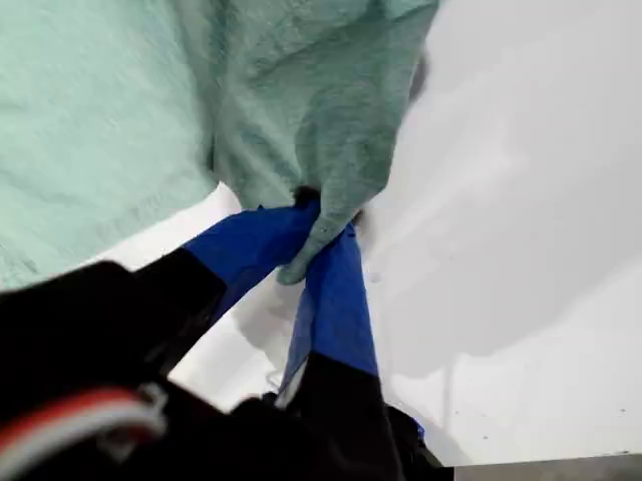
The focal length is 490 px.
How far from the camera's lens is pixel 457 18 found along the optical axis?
0.145 m
